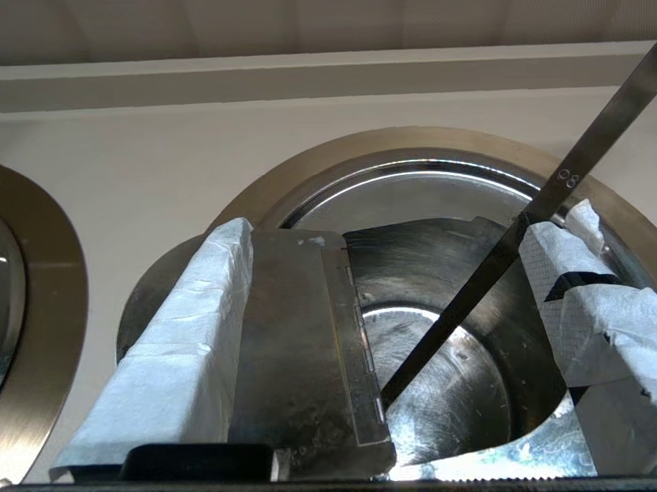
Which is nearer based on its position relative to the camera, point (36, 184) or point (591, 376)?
point (591, 376)

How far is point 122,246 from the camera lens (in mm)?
260

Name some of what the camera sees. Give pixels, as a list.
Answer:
- slanted utensil handle [606, 129]

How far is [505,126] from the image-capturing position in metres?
0.295

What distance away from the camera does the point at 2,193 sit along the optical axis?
28.3 cm

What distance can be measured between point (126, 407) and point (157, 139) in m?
0.266

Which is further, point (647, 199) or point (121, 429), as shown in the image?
point (647, 199)

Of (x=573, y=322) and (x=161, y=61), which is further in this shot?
(x=161, y=61)

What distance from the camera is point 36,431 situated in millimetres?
212

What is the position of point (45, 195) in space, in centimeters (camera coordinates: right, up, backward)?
(-17.4, 3.2, -28.2)

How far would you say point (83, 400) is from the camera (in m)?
0.219

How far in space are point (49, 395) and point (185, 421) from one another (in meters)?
0.197

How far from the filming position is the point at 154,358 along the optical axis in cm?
7.6

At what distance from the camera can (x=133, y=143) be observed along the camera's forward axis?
0.299 m

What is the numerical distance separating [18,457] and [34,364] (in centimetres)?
4.2

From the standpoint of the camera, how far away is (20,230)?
26.9cm

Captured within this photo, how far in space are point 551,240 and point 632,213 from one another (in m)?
0.209

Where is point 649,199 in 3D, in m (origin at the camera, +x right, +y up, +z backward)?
(0.209, 0.030, -0.271)
